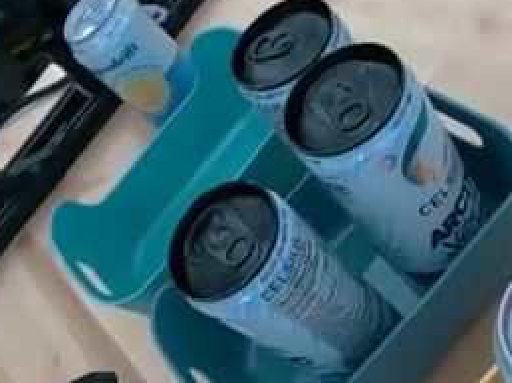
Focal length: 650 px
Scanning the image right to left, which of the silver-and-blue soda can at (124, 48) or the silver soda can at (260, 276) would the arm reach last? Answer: The silver-and-blue soda can.
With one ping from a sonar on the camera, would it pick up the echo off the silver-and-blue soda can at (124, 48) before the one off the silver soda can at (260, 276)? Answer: No.
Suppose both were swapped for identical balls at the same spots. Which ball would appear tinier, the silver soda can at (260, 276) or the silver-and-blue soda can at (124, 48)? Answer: The silver-and-blue soda can.
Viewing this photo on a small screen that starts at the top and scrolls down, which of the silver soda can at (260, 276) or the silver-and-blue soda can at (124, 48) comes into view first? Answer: The silver-and-blue soda can.
